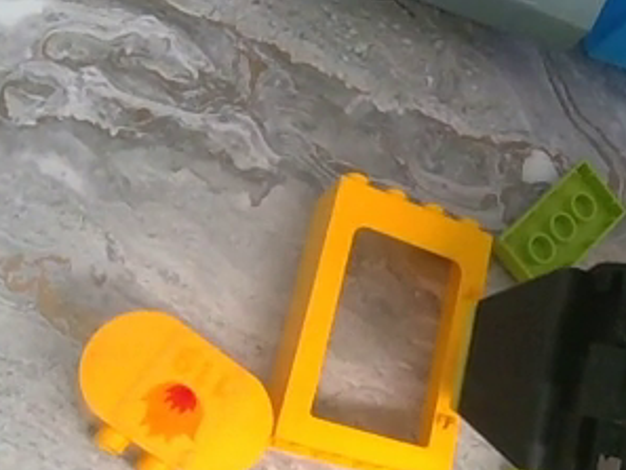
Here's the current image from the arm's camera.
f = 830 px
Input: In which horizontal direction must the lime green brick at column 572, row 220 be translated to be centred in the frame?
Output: left
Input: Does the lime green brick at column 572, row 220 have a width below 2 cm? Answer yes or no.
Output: No.
